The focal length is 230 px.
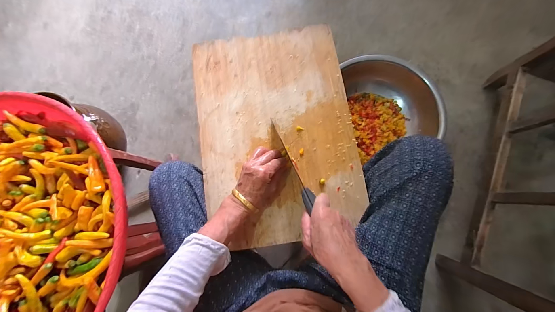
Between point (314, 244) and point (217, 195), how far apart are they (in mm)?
222

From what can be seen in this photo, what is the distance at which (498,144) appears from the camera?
63.6cm

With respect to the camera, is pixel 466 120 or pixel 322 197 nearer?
pixel 322 197

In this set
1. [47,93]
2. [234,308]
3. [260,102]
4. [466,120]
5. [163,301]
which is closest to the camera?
[163,301]

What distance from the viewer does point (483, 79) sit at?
78.0cm

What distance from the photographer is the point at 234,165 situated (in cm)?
47.0

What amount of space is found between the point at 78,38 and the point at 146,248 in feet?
3.009

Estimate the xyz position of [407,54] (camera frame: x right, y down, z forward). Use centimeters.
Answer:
(45.9, -35.6, 82.0)

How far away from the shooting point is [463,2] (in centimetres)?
84.3

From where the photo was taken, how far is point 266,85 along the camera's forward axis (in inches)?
19.67

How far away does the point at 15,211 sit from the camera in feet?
1.208

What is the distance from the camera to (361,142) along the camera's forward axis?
27.65 inches

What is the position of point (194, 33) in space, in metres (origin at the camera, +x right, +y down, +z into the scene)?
(-0.317, -0.466, 0.889)

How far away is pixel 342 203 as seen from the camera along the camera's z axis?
44.7cm

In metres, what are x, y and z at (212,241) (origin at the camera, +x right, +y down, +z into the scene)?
(-0.099, 0.130, 0.355)

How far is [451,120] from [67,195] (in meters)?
1.000

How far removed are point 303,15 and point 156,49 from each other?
22.39 inches

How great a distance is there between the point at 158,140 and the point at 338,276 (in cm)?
74.8

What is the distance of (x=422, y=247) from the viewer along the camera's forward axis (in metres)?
0.359

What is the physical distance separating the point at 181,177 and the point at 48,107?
23.7 centimetres

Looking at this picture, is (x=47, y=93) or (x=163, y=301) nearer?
(x=163, y=301)

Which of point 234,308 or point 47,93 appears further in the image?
point 47,93

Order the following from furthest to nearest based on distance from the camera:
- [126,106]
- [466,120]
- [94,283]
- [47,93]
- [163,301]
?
1. [126,106]
2. [466,120]
3. [47,93]
4. [94,283]
5. [163,301]
